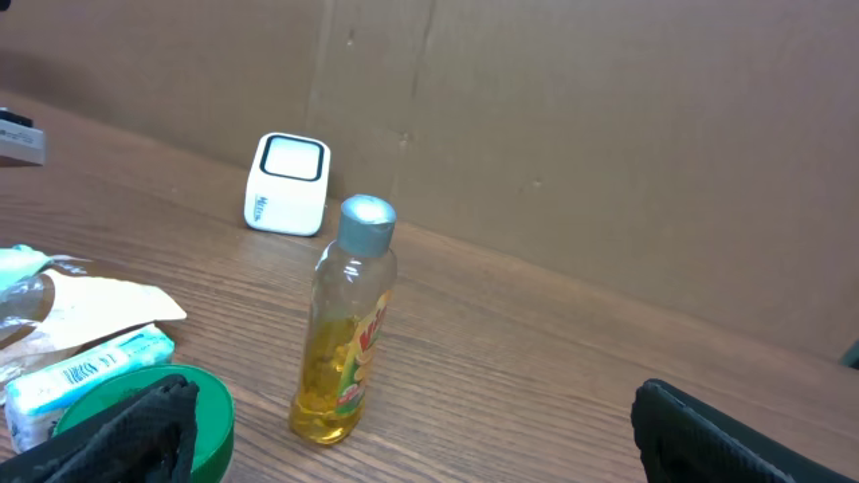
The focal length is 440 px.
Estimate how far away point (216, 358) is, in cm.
32.8
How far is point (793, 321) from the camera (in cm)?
58.5
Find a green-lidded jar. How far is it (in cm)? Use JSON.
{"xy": [216, 408], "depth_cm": 19.5}
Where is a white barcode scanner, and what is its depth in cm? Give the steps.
Pixel: (287, 180)
Endpoints: (248, 179), (324, 188)
Size in the image = sqrt((324 - 248)^2 + (188 - 179)^2) = 77 px
Real size: about 8.6 cm
Distance from the camera = focal length * real size / size in the image = 440 * 8.6 / 77 = 49.1 cm
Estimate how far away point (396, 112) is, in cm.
60.0
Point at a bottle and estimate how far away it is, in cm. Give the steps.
Pixel: (356, 267)
Endpoints: (310, 311), (379, 327)
Size in the image = sqrt((379 - 310)^2 + (327 - 311)^2) = 71 px
Real size: about 4.1 cm
Distance from the camera = focal length * real size / size in the image = 440 * 4.1 / 71 = 25.4 cm
